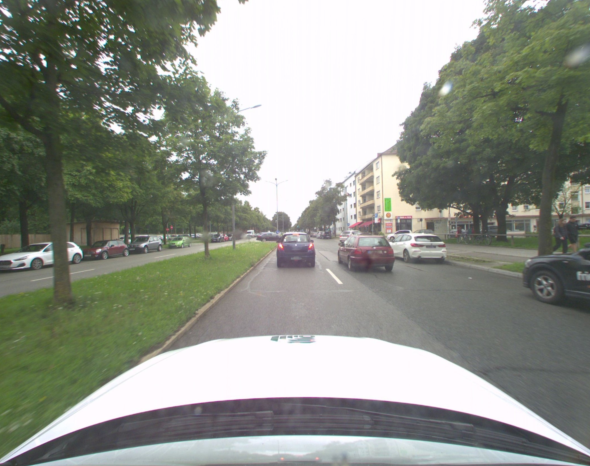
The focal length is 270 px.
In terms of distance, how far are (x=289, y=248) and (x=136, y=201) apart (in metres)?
24.1

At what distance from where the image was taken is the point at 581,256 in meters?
5.20

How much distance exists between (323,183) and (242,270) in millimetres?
50192

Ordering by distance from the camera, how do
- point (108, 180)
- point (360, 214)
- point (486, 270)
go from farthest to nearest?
point (360, 214)
point (486, 270)
point (108, 180)

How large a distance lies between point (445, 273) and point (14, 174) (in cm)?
1968

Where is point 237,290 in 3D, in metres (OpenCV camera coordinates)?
(-1.53, 1.50, 7.12)

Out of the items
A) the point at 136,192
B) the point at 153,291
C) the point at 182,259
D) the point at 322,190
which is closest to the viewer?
the point at 153,291

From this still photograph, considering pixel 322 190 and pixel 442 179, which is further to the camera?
pixel 322 190

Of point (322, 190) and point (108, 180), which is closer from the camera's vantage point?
point (108, 180)

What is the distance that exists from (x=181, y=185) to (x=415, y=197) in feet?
72.8

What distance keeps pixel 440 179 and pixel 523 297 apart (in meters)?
14.9

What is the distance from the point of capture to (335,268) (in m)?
11.1

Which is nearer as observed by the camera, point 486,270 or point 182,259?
point 486,270

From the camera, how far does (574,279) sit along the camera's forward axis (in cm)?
526

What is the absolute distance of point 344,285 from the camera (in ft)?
25.2

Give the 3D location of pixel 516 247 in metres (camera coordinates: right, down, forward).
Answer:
(13.68, 0.88, 17.06)

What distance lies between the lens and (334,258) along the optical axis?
1568 centimetres

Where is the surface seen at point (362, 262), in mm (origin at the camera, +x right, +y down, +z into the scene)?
(2346, 1023, 9493)

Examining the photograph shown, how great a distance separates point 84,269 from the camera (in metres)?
13.3

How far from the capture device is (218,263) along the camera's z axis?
38.0 ft

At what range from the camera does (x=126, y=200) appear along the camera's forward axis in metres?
22.3

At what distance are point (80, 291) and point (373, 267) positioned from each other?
8.16m

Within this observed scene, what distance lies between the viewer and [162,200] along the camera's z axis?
29170mm
